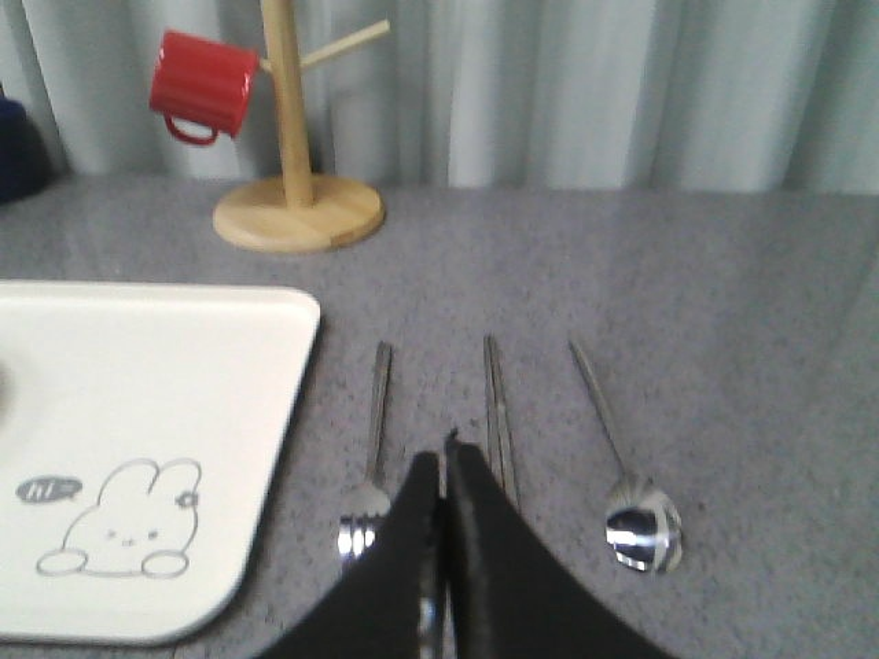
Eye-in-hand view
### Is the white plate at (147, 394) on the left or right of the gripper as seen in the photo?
left

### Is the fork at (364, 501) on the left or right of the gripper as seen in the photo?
left

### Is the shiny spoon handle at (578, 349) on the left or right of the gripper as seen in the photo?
right

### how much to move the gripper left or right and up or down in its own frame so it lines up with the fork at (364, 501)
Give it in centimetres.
left: 3.9, then down: 13.4

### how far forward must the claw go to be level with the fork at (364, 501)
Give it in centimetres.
18.3

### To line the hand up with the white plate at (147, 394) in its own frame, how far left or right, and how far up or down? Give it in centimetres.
left: 17.7, then down: 11.7

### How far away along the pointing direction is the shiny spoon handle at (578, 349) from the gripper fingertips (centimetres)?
31.4

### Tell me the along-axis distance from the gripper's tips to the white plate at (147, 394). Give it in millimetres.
265

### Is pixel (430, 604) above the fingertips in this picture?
no

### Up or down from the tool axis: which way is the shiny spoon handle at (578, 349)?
down

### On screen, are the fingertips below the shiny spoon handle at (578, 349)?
yes

